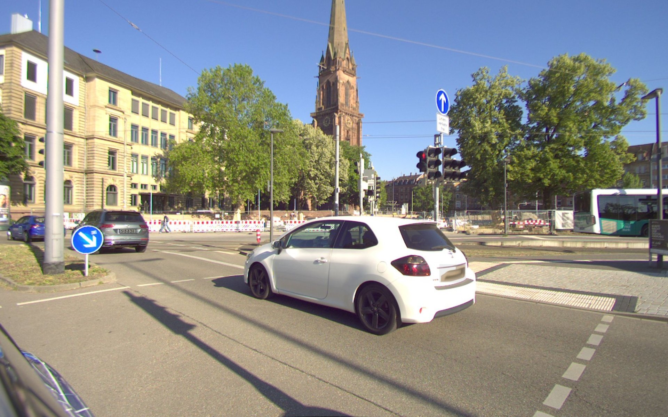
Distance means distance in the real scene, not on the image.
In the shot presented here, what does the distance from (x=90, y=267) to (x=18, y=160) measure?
35328 millimetres

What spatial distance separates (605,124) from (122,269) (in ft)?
158

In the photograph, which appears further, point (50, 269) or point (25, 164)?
point (25, 164)

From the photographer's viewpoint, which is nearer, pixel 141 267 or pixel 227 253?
pixel 141 267

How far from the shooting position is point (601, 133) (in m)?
38.2

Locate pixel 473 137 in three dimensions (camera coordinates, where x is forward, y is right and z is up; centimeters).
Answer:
(4492, 1876, 881)

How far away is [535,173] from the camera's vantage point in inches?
1561

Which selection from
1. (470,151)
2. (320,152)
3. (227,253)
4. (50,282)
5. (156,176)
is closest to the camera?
(50,282)

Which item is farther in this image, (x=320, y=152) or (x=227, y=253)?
(x=320, y=152)

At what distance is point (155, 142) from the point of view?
55882 millimetres

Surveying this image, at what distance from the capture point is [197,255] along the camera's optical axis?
42.5 feet

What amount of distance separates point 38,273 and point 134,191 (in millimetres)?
49607

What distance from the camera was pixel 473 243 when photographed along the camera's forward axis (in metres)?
4.29

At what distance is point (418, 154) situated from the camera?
345 inches

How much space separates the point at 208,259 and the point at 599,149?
147 feet

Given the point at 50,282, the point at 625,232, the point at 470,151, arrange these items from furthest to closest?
1. the point at 470,151
2. the point at 625,232
3. the point at 50,282

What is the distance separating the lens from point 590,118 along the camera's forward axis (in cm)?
3890

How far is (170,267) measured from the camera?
9790 mm

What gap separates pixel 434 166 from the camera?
834cm

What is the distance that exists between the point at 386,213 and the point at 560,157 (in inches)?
1813

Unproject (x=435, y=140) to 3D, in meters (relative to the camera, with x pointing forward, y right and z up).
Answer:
(8.57, 2.64, 1.61)

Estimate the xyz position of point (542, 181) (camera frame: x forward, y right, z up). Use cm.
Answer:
(4774, 2943, 352)

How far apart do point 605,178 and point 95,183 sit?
61.1 meters
